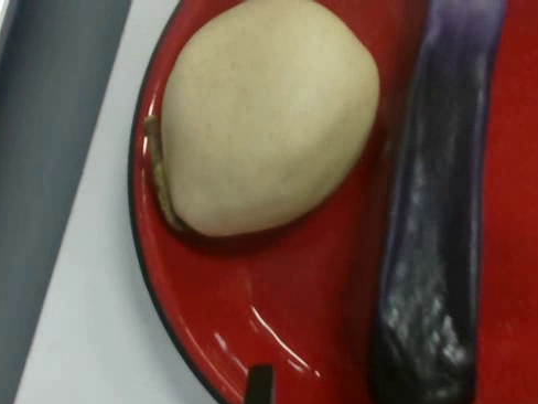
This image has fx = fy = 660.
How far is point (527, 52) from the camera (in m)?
0.271
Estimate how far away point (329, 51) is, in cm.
21.9
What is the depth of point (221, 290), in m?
0.266
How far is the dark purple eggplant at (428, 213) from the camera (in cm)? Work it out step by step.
True size ≈ 3.2 cm
Edge pixels: (389, 211), (480, 217)
Apparent size = √((480 − 389)² + (217 − 211)²) = 91 px
Depth = focal length × true size ÷ apparent size = 660 × 3.2 ÷ 91 = 23.2 cm
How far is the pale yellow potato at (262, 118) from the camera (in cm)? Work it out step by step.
True size ≈ 8.3 cm
Edge pixels: (146, 118), (375, 118)
Apparent size = 375 − 146 = 229 px
Depth = focal length × true size ÷ apparent size = 660 × 8.3 ÷ 229 = 23.9 cm
